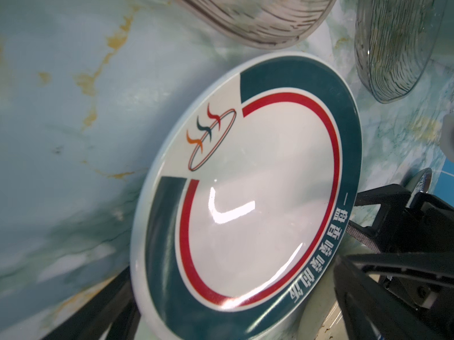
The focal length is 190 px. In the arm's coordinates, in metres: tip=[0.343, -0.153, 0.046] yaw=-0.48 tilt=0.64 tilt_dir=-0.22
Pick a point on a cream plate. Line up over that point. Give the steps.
Cream plate: pixel (246, 199)
Going straight down, the gripper lands at: (214, 238)
Error right in the picture ≈ 0.024 m
Error up in the picture ≈ 0.016 m
Picture right, in the arm's axes = (cos(yaw), sin(yaw)) = (cos(-0.48), sin(-0.48)) = (0.887, -0.462)
Picture up, in the arm's axes = (-sin(yaw), cos(yaw)) = (0.462, 0.887)
Move = error right × picture right + error up × picture up = 0.024 × (0.887, -0.462) + 0.016 × (0.462, 0.887) = (0.029, 0.003) m
Goal = tip + move = (0.343, -0.153) + (0.029, 0.003) = (0.372, -0.150) m
Distance to move = √(0.029² + 0.003²) = 0.029 m
Lined up already (within 0.02 m)? 0.029 ≥ 0.02, so no
